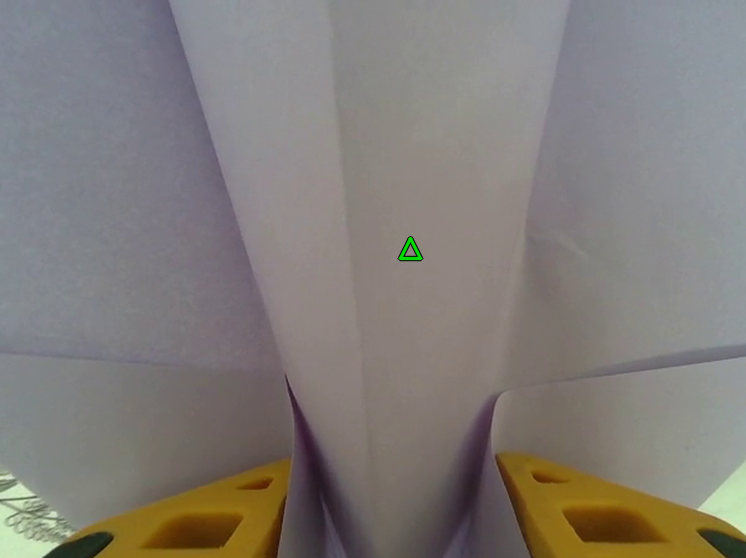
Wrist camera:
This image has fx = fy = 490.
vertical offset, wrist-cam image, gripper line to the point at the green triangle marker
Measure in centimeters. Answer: Jog 4 cm up.
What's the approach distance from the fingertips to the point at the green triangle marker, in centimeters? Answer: 1 cm.
